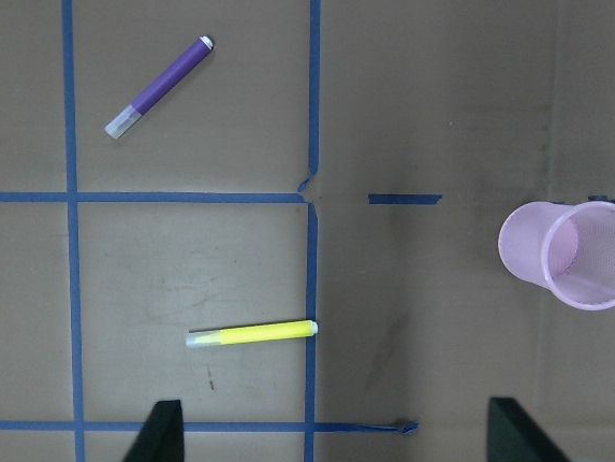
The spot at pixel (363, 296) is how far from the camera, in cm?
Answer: About 50.9 cm.
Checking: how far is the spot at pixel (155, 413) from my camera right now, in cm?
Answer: I'd estimate 13.5 cm.
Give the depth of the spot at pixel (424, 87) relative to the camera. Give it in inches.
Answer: I'd estimate 19.3 in.
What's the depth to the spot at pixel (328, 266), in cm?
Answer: It's about 50.5 cm away.
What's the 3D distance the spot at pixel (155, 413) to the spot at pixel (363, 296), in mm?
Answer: Straight line: 387 mm.
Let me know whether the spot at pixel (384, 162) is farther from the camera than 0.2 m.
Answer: Yep
